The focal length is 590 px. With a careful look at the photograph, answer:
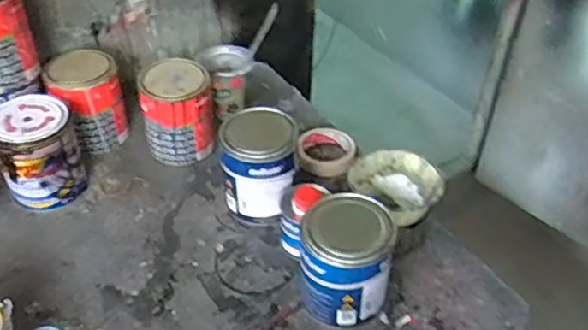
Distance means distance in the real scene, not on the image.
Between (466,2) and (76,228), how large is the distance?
1.736 metres

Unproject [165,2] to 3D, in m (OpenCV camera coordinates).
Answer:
(-0.230, -0.292, 1.058)

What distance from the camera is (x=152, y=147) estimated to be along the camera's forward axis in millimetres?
938

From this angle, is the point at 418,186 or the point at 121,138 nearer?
the point at 418,186

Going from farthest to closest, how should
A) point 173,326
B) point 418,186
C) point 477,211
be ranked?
point 477,211 → point 418,186 → point 173,326

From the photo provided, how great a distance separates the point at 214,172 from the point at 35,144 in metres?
0.267

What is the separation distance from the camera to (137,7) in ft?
3.399

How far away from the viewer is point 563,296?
1.907 m

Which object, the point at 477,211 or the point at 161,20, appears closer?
the point at 161,20

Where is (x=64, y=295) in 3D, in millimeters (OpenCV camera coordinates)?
(-297, 169, 752)

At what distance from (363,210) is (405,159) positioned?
185 mm

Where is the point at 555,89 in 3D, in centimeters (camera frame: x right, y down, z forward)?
(71.5, -20.6, 161.2)

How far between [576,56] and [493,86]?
1.062 ft

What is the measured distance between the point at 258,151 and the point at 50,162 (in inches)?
11.32

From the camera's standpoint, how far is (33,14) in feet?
3.087

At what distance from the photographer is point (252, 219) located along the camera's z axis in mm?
852

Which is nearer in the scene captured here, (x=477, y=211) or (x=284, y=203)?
(x=284, y=203)

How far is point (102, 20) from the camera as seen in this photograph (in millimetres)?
1012

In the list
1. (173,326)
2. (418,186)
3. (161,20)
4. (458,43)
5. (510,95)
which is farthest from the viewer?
(458,43)

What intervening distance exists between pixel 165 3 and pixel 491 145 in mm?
1211

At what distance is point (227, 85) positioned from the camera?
99.1cm

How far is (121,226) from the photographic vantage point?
844 millimetres

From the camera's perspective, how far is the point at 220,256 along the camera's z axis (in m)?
0.808
